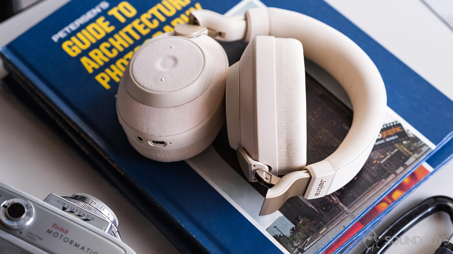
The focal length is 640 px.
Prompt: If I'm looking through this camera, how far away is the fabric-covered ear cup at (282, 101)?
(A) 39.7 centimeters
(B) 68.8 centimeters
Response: (A)

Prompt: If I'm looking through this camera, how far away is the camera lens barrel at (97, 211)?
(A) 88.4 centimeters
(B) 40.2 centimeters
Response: (B)

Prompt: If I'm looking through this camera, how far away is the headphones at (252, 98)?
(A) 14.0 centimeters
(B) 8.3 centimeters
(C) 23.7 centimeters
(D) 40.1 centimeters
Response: (D)

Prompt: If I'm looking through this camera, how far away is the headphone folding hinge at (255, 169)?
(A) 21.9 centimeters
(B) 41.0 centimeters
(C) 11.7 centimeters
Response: (B)

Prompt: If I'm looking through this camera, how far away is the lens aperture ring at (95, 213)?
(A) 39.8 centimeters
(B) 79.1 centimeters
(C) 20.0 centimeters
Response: (A)

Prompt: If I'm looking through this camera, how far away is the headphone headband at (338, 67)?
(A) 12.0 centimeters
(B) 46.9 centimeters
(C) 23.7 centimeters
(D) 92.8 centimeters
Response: (B)

